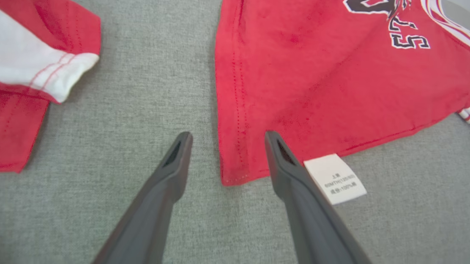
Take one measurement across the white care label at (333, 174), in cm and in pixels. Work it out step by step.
Physical span ≈ 2.9 cm
Edge pixels: (322, 157), (350, 200)
Span in the image = √((350 − 322)² + (200 − 157)²) = 51 px
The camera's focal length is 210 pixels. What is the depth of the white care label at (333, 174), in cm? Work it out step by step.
Distance = focal length × physical span / span in the image = 210 × 2.9 / 51 = 11.9 cm
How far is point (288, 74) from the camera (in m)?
0.15
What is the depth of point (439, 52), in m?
0.23
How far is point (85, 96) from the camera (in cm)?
11.7
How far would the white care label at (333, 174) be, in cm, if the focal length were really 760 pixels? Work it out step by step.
Distance = focal length × physical span / span in the image = 760 × 2.9 / 51 = 43.2 cm
